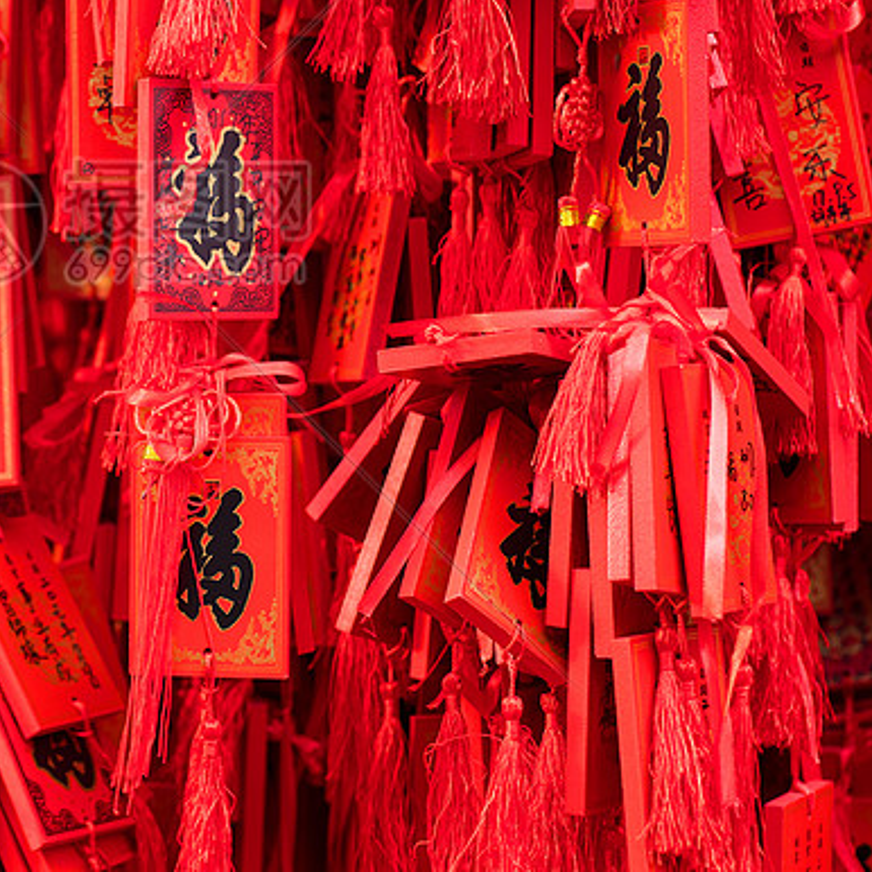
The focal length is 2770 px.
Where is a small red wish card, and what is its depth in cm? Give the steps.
Pixel: (233, 554)
Edges: (218, 674), (256, 394)
Apparent size = √((256 - 218)² + (674 - 394)²) = 283 px
Physical size ≈ 9.6 cm
Depth = focal length · physical size / apparent size = 2770 · 9.6 / 283 = 94.0 cm
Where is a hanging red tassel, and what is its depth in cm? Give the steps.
Pixel: (154, 606)
Edges: (132, 791), (168, 448)
Apparent size = √((168 - 132)² + (791 - 448)²) = 345 px
Physical size ≈ 11.7 cm
Depth = focal length · physical size / apparent size = 2770 · 11.7 / 345 = 93.9 cm
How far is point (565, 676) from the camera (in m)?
0.902
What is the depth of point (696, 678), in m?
0.883
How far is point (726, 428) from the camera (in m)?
0.877
